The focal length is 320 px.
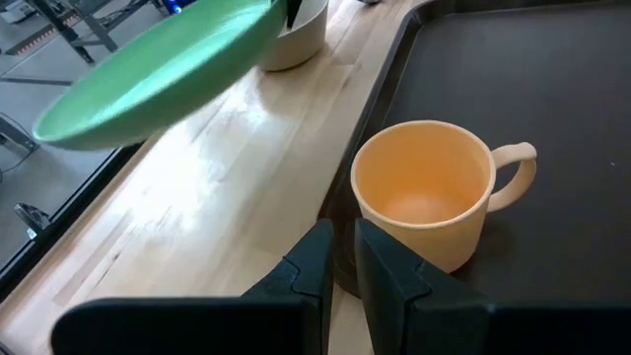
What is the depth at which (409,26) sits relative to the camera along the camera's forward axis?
17.76 inches

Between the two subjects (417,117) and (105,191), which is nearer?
(417,117)

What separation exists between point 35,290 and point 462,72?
55.5cm

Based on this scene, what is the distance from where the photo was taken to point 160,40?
13.15 inches

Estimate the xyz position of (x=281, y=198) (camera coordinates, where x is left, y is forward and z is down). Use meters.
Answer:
(0.039, 0.341, 0.020)

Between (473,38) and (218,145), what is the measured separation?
0.369m

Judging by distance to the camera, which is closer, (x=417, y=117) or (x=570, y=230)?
(x=570, y=230)

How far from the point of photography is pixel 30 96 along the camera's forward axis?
3.314m

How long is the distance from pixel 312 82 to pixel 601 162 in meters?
0.341

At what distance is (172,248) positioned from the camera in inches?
13.39

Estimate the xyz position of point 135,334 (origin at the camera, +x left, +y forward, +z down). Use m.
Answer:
(0.021, 0.036, 0.018)

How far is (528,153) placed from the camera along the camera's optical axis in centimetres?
20.0

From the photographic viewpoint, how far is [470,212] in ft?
0.565

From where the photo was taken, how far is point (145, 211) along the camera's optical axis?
38.9 cm

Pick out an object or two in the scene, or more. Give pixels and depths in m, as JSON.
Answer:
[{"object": "cup", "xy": [426, 190], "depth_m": 0.258}]

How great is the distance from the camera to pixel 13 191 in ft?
7.877

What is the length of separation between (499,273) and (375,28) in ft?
1.376

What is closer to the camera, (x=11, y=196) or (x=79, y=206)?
(x=79, y=206)
